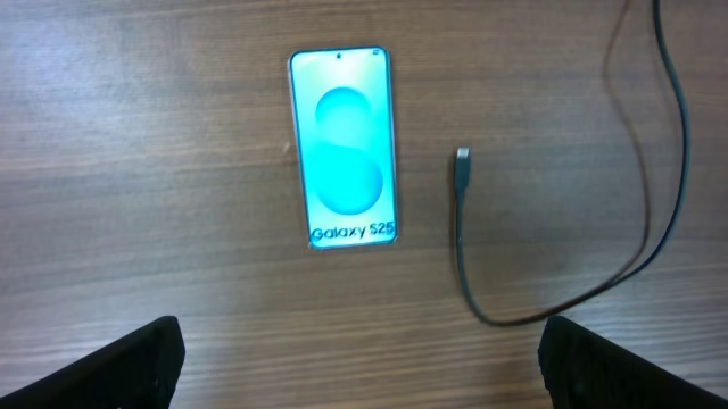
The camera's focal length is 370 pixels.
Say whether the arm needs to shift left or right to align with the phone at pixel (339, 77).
Left.
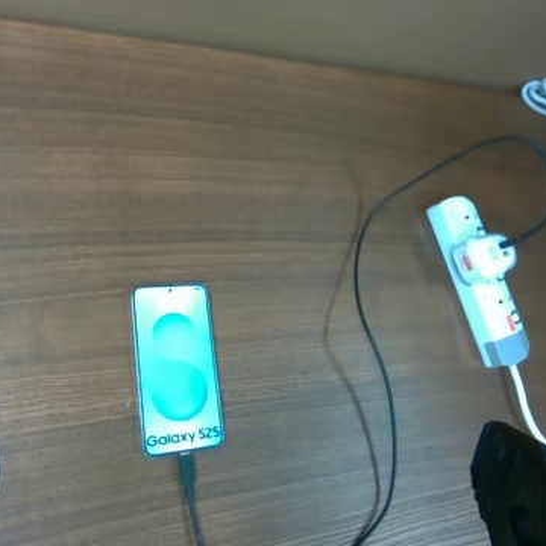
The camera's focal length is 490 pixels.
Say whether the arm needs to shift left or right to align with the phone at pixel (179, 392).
Left.
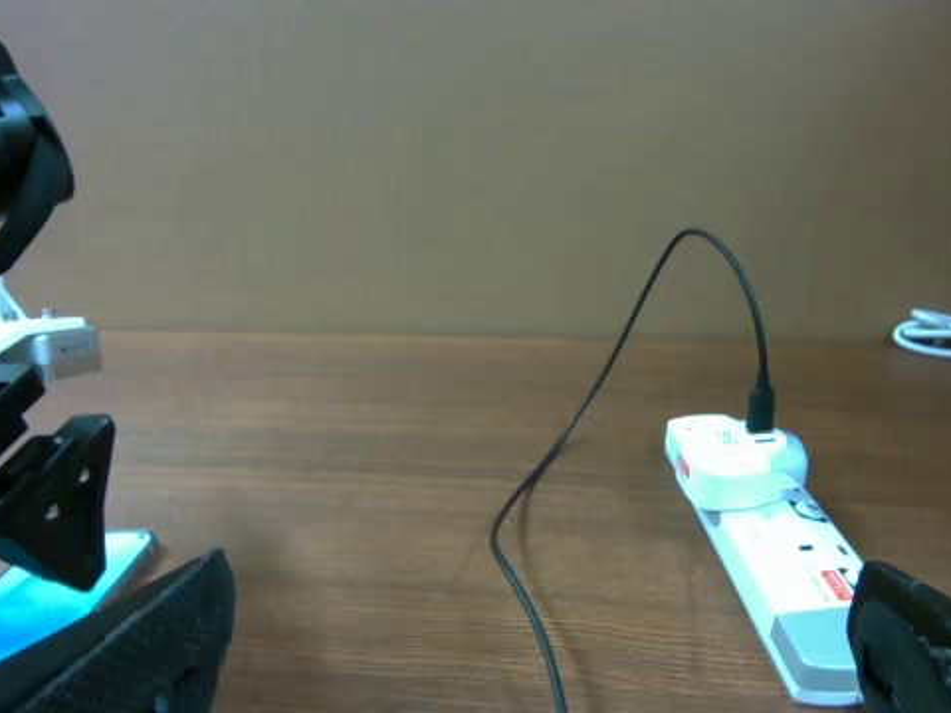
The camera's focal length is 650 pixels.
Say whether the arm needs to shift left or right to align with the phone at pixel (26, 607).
Left.
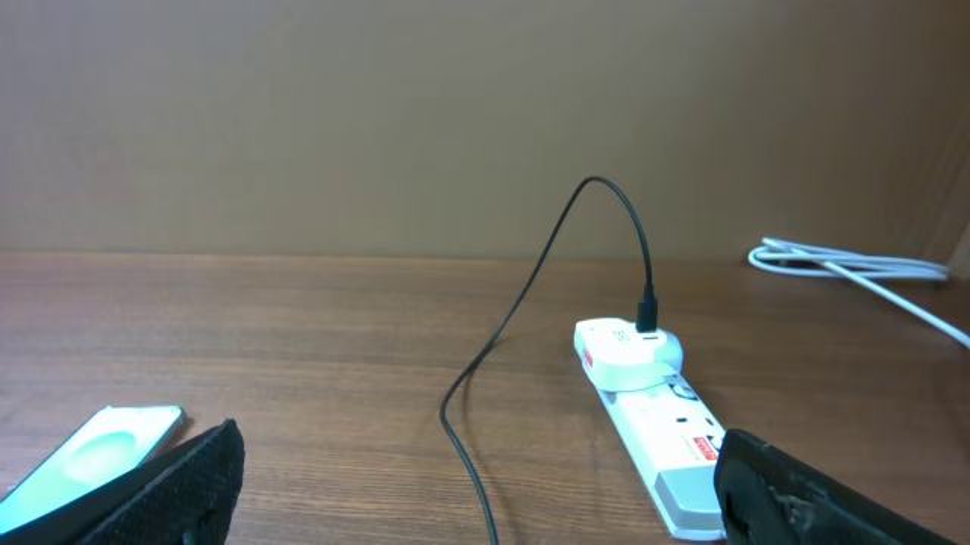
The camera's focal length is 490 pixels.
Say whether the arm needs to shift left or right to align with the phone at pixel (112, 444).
Left.
